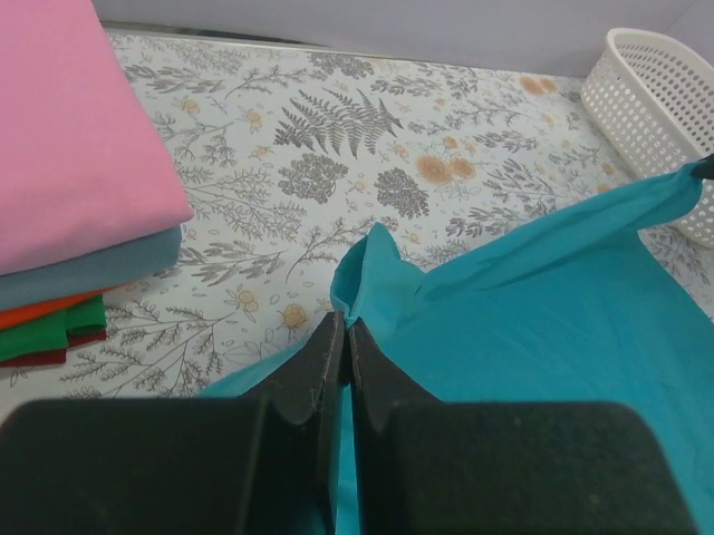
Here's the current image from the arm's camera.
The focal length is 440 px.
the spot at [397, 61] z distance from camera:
21.6in
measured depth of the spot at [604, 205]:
16.2in
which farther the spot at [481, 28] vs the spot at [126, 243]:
the spot at [481, 28]
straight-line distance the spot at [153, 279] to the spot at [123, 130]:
4.3in
